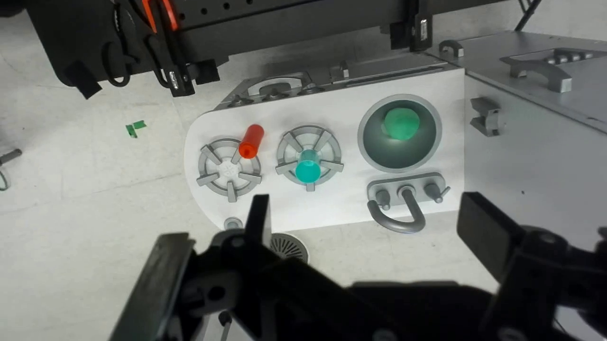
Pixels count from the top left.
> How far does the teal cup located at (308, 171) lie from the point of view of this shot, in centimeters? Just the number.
68.2
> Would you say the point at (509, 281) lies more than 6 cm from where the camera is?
Yes
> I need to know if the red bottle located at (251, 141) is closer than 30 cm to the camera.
No
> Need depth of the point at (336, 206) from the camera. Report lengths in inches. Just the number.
31.6
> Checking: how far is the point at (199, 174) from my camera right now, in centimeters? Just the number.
76.0
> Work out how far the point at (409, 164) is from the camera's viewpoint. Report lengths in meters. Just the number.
0.750
